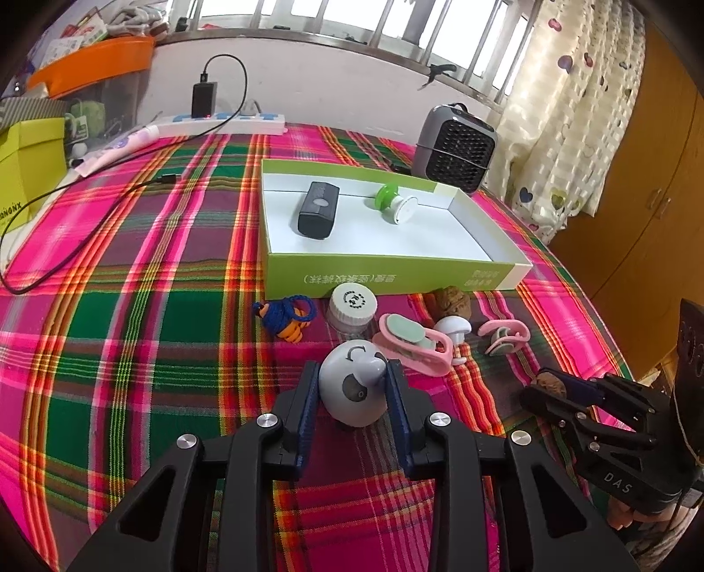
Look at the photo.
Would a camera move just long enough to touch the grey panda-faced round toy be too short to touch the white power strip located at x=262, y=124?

yes

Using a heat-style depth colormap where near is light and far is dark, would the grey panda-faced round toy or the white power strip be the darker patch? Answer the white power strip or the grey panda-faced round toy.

the white power strip

